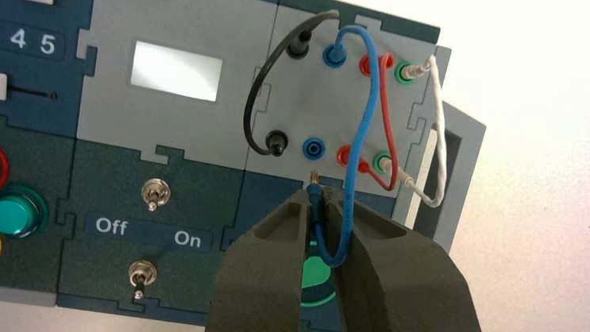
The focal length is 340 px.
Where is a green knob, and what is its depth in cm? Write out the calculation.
Location: (18, 210)
Edge pixels: (0, 196), (37, 229)
Span in the image = √((37 - 0)² + (229 - 196)²) = 50 px
Physical span ≈ 2.7 cm
Distance = focal length · physical span / span in the image = 340 · 2.7 / 50 = 18.4 cm
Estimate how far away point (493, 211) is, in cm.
32.4
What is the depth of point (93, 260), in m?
0.207
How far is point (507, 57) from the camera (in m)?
0.301
